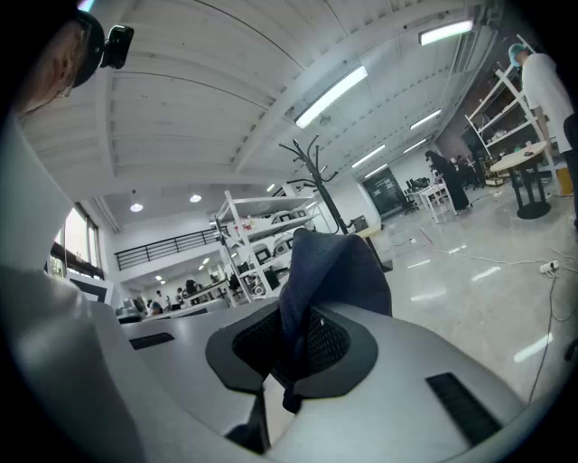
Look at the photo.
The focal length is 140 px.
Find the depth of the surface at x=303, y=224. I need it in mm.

3261

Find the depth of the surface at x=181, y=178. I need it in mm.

1620

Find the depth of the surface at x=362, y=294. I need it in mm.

101

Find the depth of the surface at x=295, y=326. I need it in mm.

88

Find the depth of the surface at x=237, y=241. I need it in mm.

1581

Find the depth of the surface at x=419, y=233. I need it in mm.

2449

